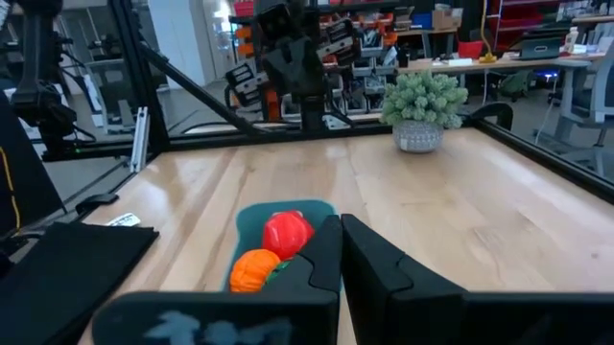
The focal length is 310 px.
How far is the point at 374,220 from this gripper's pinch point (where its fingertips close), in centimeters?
29.8

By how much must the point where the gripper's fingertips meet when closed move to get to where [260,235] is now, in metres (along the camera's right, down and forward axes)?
(-0.063, 0.049, 0.232)

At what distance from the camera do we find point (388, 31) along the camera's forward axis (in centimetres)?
199.1

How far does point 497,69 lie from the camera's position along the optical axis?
6.818ft

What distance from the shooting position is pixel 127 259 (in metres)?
0.345

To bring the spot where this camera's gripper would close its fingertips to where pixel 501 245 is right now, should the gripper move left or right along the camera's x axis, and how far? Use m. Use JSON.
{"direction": "right", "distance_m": 0.196}

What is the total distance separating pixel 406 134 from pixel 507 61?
6.403ft

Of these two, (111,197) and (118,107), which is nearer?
(111,197)

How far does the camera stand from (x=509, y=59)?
2069 millimetres

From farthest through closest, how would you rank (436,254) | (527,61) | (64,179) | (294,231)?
(64,179)
(527,61)
(436,254)
(294,231)

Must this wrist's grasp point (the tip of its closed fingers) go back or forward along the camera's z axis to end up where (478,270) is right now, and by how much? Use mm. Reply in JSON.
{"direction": "forward", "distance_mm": 192}

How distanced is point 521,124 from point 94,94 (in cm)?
415.2

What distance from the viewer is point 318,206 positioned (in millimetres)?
337

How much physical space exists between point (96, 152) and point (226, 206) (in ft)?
1.521

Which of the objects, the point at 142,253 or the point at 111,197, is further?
the point at 111,197

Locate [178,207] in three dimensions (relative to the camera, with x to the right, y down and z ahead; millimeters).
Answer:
(-197, 52, 471)

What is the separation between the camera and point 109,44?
327.1cm

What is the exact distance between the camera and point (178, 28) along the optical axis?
442.7 cm

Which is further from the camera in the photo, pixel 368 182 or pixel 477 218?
pixel 368 182

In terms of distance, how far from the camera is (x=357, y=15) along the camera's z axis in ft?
6.349

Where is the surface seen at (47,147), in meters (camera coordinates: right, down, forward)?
(-0.594, -0.060, 0.701)

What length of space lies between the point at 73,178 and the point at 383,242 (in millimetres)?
3432

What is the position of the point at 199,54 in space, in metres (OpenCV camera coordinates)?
(-1.614, -1.762, 4.566)

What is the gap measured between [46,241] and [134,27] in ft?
1.449

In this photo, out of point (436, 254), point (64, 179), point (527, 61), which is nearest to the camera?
point (436, 254)

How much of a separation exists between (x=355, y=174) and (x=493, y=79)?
3.589m

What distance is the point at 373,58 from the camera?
6.656ft
